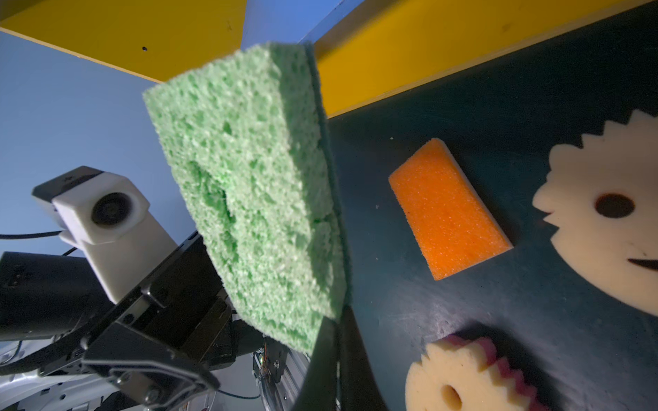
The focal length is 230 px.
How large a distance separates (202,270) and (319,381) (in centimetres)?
16.0

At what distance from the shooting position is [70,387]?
34.6 cm

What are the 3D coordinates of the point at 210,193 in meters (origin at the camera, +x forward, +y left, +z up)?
(0.100, 0.050, 0.005)

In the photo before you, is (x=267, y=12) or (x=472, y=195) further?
(x=267, y=12)

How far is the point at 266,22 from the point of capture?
12.01 inches

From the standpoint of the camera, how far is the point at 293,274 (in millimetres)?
90

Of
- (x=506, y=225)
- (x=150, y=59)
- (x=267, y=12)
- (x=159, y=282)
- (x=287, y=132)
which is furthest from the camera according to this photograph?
(x=150, y=59)

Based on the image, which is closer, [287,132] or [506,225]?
[287,132]

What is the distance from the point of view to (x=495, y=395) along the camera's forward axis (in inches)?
6.71

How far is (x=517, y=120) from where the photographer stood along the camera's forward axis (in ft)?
0.64

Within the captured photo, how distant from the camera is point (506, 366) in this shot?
0.19 meters

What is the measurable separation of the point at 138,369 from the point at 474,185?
273 millimetres

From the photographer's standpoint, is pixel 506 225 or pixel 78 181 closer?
pixel 78 181

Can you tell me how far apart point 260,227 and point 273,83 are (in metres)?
0.05

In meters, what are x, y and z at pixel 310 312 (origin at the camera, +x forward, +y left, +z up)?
(0.094, 0.007, -0.038)

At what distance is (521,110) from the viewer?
0.19 m

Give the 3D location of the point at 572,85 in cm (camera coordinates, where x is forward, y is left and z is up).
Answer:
(16.8, -18.6, 8.6)

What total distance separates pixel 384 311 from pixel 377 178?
15.6cm

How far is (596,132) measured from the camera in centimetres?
15.9

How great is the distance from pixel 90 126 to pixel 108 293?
0.58 m

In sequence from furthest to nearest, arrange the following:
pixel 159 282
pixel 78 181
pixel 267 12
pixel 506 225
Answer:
pixel 267 12 → pixel 506 225 → pixel 159 282 → pixel 78 181

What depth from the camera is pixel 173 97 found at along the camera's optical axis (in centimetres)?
8.2

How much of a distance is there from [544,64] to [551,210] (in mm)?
120
